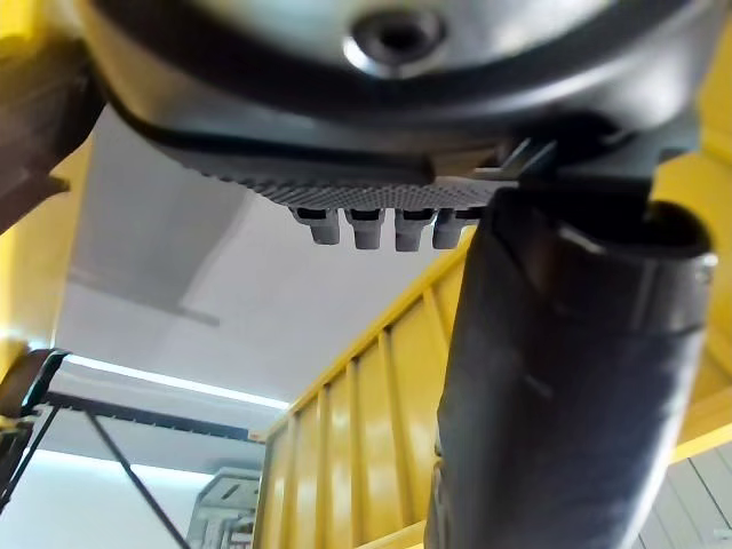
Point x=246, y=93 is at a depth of five centimetres.
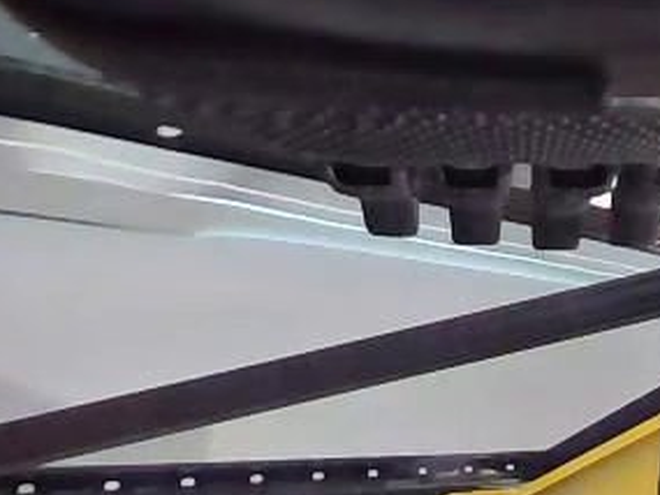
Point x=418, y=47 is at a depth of five centimetres.
